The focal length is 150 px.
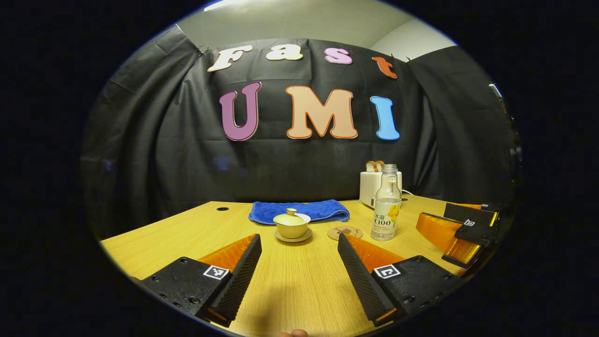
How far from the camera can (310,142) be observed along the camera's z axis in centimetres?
67.5

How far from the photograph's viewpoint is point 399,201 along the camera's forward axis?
0.268 m

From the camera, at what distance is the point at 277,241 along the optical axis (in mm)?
311

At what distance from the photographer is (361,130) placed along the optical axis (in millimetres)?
680

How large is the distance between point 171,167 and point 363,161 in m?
0.991

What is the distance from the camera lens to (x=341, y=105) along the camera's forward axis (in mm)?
669

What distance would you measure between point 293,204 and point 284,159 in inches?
9.61

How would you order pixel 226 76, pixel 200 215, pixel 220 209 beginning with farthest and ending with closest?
pixel 226 76 > pixel 220 209 > pixel 200 215

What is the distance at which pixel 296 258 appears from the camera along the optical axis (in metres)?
0.241

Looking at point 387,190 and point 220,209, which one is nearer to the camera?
point 387,190

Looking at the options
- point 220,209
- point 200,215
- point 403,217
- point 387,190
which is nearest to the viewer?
point 387,190

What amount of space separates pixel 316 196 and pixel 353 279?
0.618m

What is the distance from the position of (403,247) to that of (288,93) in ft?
2.667

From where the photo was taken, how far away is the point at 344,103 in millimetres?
670

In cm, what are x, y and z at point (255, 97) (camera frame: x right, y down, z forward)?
(-20.2, -40.6, 61.3)

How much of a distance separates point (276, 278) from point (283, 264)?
4.3cm

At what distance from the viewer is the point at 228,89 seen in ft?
2.124

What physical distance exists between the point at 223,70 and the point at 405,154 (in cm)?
123.9

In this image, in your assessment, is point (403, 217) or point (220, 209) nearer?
point (403, 217)

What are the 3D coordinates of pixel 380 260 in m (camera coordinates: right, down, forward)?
(0.064, 0.078, 0.084)

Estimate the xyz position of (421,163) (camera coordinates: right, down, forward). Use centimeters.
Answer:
(75.4, -6.2, 68.1)

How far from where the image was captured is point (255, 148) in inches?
26.36

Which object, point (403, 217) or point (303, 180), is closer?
point (403, 217)
